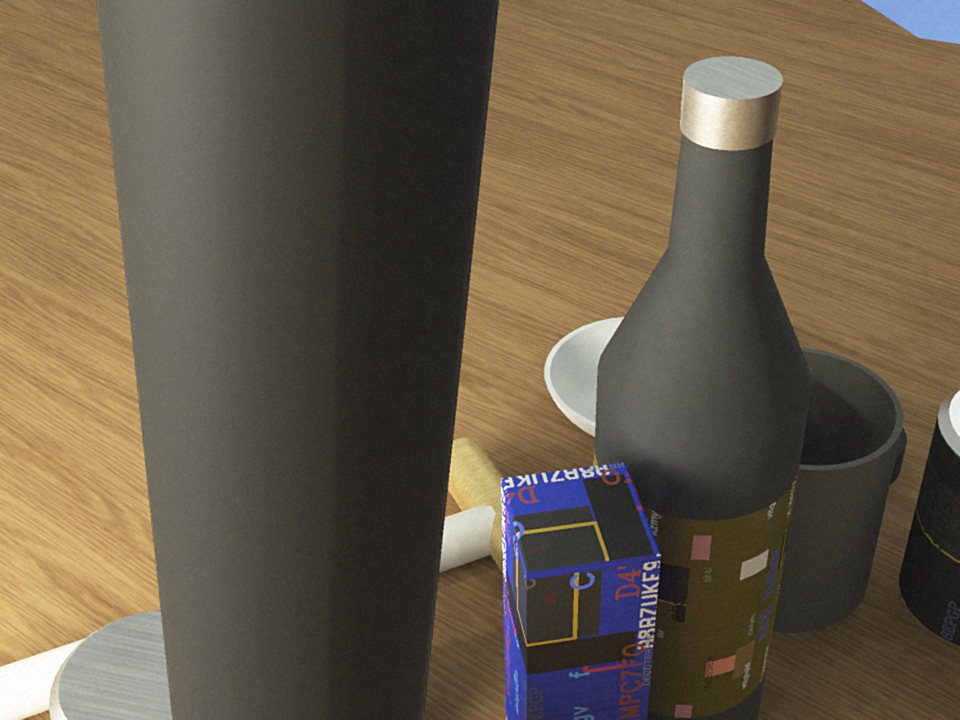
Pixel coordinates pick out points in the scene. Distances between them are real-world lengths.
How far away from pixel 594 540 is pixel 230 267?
24.8cm

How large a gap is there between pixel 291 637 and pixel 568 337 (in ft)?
1.696

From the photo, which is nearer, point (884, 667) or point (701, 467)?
point (701, 467)

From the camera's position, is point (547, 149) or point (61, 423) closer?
point (61, 423)

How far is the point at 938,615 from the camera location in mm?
605

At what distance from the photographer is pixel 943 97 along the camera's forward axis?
105.0 centimetres

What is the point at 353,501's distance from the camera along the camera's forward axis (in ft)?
0.760

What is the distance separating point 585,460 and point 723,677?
0.212 metres

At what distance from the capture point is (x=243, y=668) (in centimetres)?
26.0

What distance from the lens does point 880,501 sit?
0.590 metres

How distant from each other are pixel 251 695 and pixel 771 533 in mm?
268

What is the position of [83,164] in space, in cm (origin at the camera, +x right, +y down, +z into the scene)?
(-29.7, -14.6, 99.6)

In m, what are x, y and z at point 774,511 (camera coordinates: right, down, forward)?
(0.106, 0.054, 0.478)

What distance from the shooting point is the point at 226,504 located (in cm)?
23.1

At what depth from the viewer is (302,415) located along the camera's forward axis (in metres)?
0.215

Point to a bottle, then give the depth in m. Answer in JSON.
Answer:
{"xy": [712, 403], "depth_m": 0.443}

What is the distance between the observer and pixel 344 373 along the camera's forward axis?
211 mm
